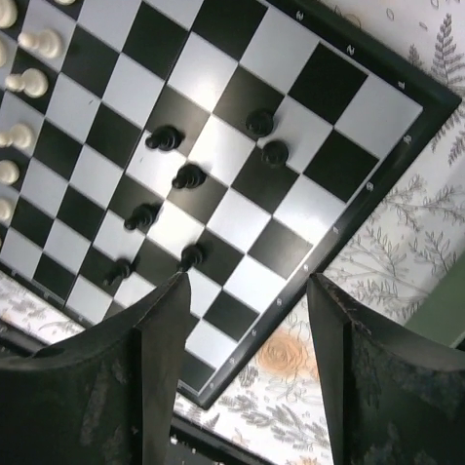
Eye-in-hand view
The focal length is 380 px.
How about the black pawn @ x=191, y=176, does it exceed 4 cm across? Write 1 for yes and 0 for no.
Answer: 0
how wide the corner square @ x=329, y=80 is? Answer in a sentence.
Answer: Width-wise, the corner square @ x=329, y=80 comes in at 3.0 cm.
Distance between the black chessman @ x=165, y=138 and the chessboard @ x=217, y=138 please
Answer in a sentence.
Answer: A straight line from the black chessman @ x=165, y=138 to the chessboard @ x=217, y=138 would be 3.1 cm long.
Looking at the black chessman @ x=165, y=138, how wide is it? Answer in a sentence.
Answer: The real-world width of the black chessman @ x=165, y=138 is close to 1.5 cm.
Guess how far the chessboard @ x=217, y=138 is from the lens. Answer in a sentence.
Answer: The range from the camera to the chessboard @ x=217, y=138 is 22.6 cm.
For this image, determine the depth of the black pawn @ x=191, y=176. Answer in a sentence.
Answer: The distance between the lens and the black pawn @ x=191, y=176 is 23.6 cm.
